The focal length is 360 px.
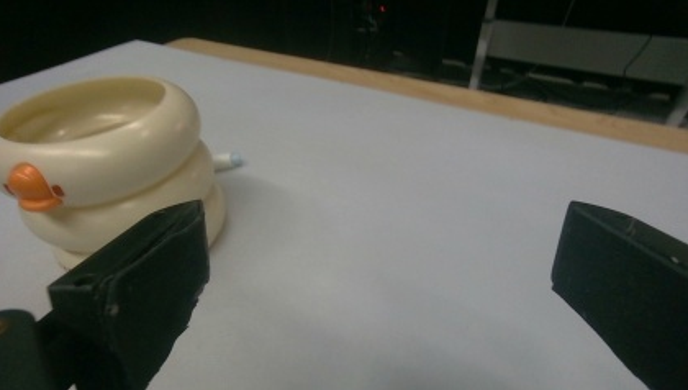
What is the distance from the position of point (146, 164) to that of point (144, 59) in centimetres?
45.0

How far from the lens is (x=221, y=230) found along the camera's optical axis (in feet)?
0.822

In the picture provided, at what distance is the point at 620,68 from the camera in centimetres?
139.3

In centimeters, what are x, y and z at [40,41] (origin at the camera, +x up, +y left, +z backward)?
(29.4, 58.3, -67.8)

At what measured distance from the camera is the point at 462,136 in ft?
1.115

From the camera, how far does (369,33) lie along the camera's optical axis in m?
1.849

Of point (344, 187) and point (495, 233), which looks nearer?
point (495, 233)

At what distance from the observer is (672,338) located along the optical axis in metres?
0.061

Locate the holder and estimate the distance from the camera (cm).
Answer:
[102, 163], 15.7 cm

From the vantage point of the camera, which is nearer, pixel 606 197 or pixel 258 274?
pixel 258 274

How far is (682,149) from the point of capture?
0.346 metres

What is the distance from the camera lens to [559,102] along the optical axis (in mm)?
1771

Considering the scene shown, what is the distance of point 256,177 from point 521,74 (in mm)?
2050

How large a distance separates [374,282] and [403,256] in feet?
0.093

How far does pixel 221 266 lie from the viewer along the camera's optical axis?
22.6cm

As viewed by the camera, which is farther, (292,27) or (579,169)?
(292,27)

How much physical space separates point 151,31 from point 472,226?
0.981m

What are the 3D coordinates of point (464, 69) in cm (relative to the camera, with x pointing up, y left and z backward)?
(68.2, -65.5, -193.3)
